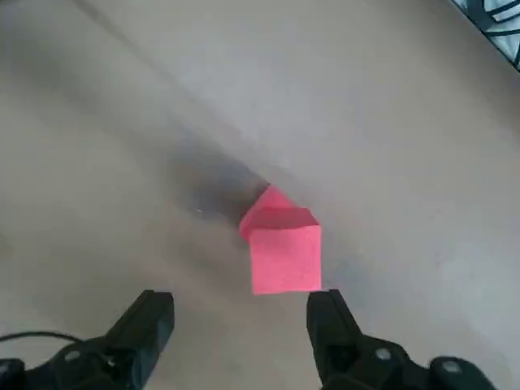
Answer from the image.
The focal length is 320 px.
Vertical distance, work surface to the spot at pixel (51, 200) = 0 millimeters
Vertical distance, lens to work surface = 372 millimeters
